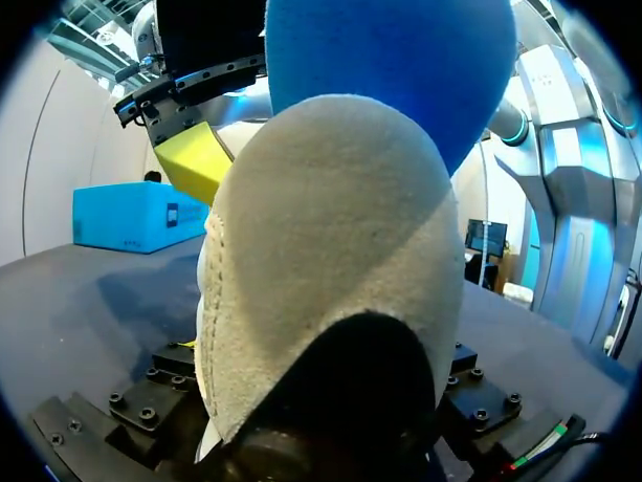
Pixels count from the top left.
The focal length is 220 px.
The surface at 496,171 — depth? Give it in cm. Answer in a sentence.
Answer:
From the viewpoint of this photo, the surface at 496,171 is 235.9cm away.
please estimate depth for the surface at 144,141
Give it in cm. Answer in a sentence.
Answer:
Seen from the camera, the surface at 144,141 lies at a depth of 165.3cm.
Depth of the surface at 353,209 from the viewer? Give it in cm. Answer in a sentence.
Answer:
The surface at 353,209 is at a depth of 4.8cm.
